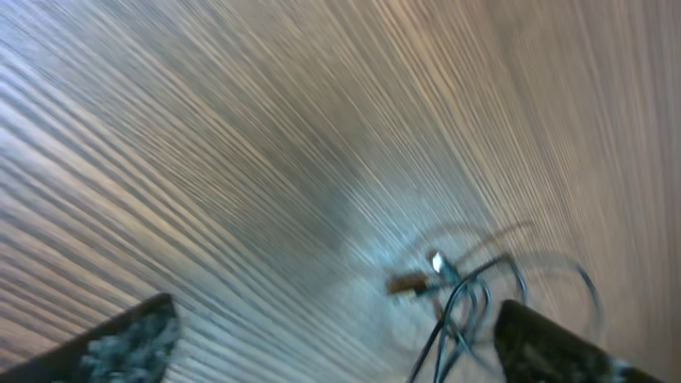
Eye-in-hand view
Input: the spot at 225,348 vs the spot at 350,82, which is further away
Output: The spot at 225,348 is further.
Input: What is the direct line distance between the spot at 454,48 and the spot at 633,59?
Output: The distance is about 14.8 cm.
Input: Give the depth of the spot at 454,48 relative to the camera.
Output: Around 17.8 cm.
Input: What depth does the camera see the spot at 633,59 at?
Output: Estimated at 23.0 cm.
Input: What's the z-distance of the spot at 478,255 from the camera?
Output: The camera is 24.9 cm from the spot at 478,255.
